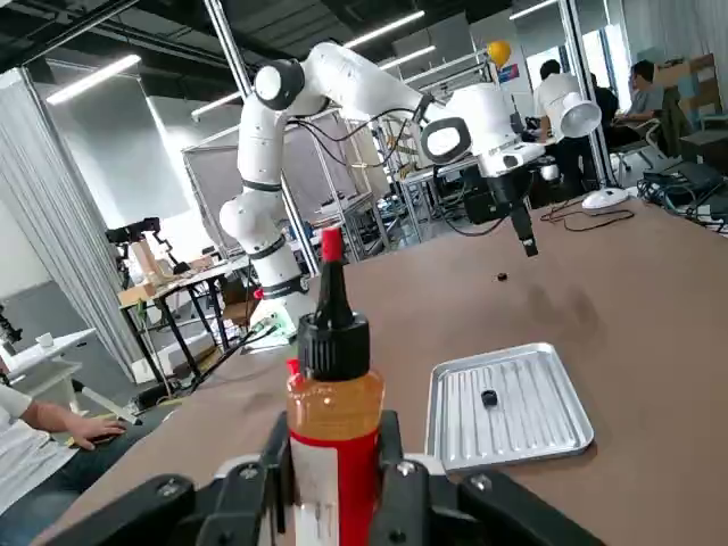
Q1. Any idea how far the slim oil bottle at (x=337, y=408) is from the spot at (x=325, y=258)? Roughly is fine. Reply in plain English.
A1. Around 4 centimetres.

Q2. What is the distance between the camera and the slim oil bottle at (x=337, y=408)? Roughly is fine. Reply in plain English.
A2. The slim oil bottle at (x=337, y=408) sits about 12 centimetres away.

Q3. So how far away from us is the spot at (x=325, y=258) in this picture? Roughly is fine. Reply in plain English.
A3. Roughly 13 centimetres from the viewpoint.

Q4. Could you check if the spot at (x=470, y=358) is closer to the camera than 30 centimetres?
A4. No.

Q5. Could you estimate how far the spot at (x=422, y=272) is from the camera? Roughly is fine. Reply in plain English.
A5. Roughly 135 centimetres.

Q6. depth from camera for the spot at (x=601, y=363)
Roughly is fine. Reply in plain English.
A6. Close to 63 centimetres.

